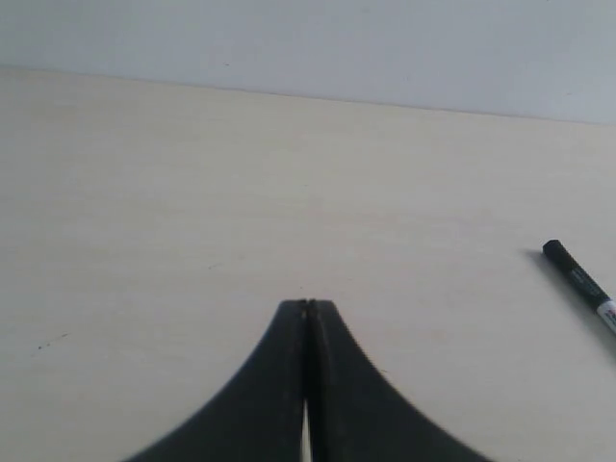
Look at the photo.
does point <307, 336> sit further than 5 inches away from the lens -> No
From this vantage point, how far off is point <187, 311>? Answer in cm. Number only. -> 33.5
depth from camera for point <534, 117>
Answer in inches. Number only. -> 28.5
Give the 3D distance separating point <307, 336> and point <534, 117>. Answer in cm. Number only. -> 73.6
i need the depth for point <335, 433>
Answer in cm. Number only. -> 6.5
